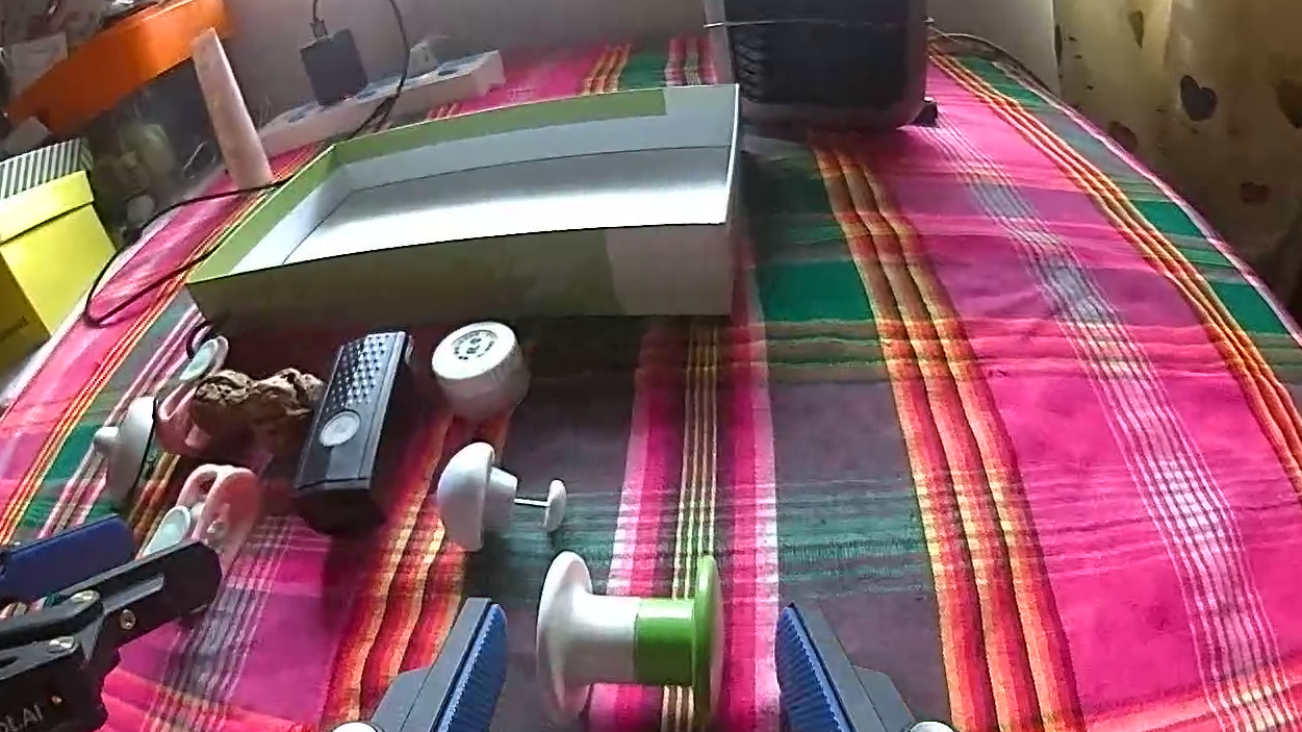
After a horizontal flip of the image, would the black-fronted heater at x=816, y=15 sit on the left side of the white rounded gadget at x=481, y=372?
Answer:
yes
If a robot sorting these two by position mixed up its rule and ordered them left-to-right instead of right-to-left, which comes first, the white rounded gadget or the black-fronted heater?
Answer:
the white rounded gadget
